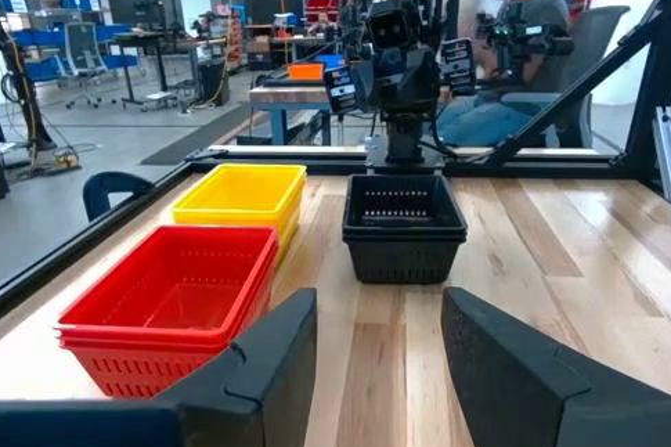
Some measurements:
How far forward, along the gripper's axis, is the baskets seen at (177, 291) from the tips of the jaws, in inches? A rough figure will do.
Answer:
Approx. 11 in.
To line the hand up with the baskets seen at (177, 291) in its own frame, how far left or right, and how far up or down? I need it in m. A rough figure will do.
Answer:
Move the gripper 0.16 m left and 0.13 m down.
